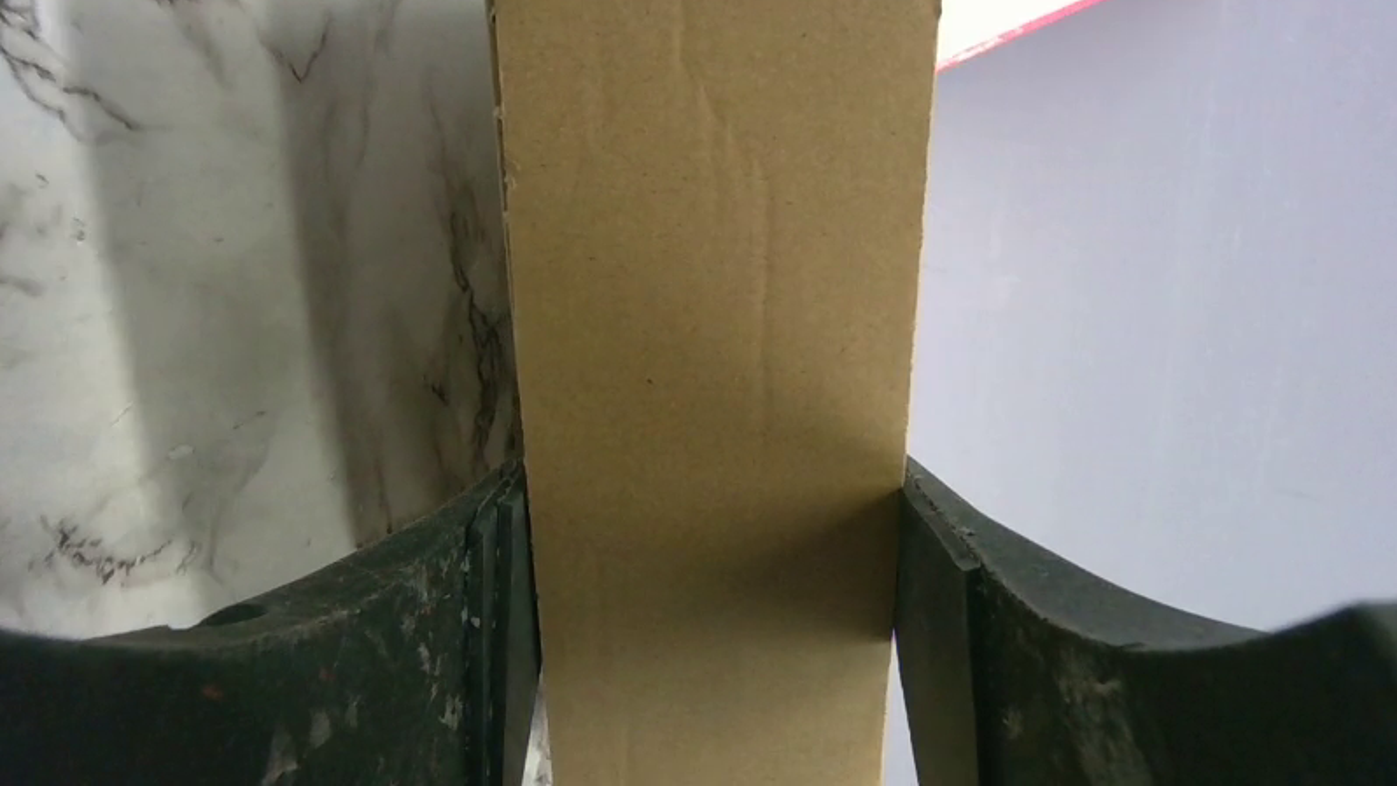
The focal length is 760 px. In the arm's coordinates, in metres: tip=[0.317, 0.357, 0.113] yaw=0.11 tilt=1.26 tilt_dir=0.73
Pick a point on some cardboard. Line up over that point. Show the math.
Cardboard: at (718, 69)
Spot straight below the gripper: (355, 410)
Error right in the image ≈ -0.040 m (as if seen from straight overhead; perspective puts the point's pixel right of the landing spot)
Error up in the image ≈ 0.070 m
Image right, in the arm's axes = (cos(yaw), sin(yaw)) = (cos(0.11), sin(0.11)) = (0.994, 0.110)
Image up, in the arm's axes = (-sin(yaw), cos(yaw)) = (-0.110, 0.994)
Move = error right × image right + error up × image up = -0.040 × (0.994, 0.110) + 0.070 × (-0.110, 0.994) = (-0.047, 0.065) m
Goal = tip + move = (0.317, 0.357) + (-0.047, 0.065) = (0.270, 0.422) m
Length of the move = √((-0.047)² + 0.065²) = 0.080 m
Lined up before the move (within 0.02 m)? 0.080 ≥ 0.02, so no
